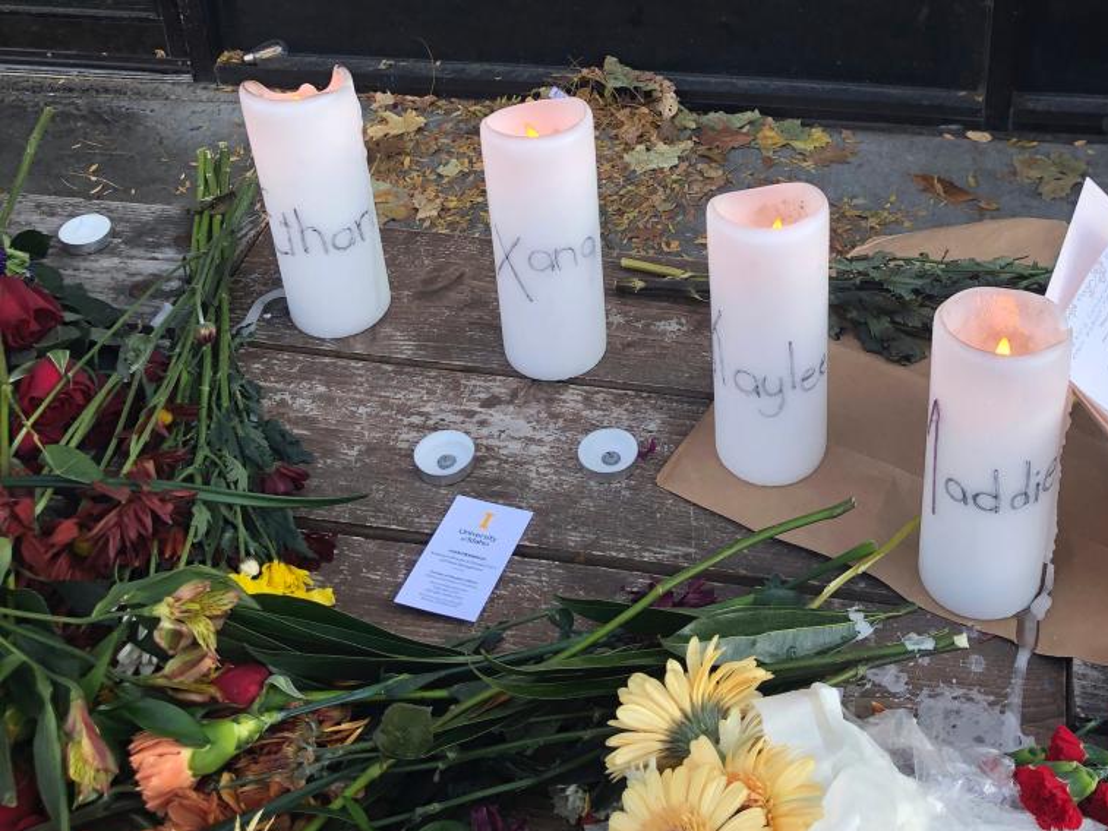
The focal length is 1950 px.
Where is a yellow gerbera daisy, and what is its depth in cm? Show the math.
Pixel: (679, 708)
Edge pixels: (605, 760), (754, 659)
Size in pixels = sqrt((754 - 605)**2 + (760 - 659)**2) = 180 px
Physical size ~ 8.4 cm
Distance = focal length * physical size / size in pixels = 1950 * 8.4 / 180 = 91.0 cm
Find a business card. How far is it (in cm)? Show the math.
Pixel: (464, 559)
Edge pixels: (422, 610), (508, 506)
Size in pixels = sqrt((508 - 422)**2 + (610 - 506)**2) = 135 px
Physical size ~ 8.2 cm
Distance = focal length * physical size / size in pixels = 1950 * 8.2 / 135 = 118.4 cm
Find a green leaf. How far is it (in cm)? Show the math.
Pixel: (769, 632)
Edge pixels: (663, 638), (876, 619)
Size in pixels = sqrt((876 - 663)**2 + (638 - 619)**2) = 214 px
Physical size ~ 11.2 cm
Distance = focal length * physical size / size in pixels = 1950 * 11.2 / 214 = 102.1 cm
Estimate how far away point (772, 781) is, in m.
0.882
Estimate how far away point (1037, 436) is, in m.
1.075
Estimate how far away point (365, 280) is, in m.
1.365
